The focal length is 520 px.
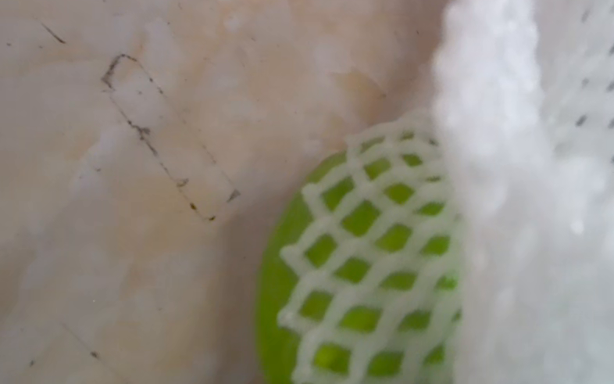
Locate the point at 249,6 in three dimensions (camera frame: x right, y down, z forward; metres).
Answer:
(-0.018, -0.062, 0.199)

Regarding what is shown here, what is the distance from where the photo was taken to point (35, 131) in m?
0.17

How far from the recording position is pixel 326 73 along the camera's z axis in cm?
19.2

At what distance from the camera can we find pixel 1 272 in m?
0.16

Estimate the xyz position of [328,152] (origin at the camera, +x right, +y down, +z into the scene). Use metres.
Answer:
(0.009, -0.012, 0.181)

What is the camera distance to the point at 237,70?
7.41 inches

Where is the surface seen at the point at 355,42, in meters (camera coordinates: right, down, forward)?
(0.019, -0.052, 0.199)

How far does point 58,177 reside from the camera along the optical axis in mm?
169

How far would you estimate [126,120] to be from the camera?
17.7cm

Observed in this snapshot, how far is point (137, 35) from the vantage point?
18.9cm

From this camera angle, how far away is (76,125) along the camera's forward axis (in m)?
0.17

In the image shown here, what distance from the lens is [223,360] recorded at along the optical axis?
155mm
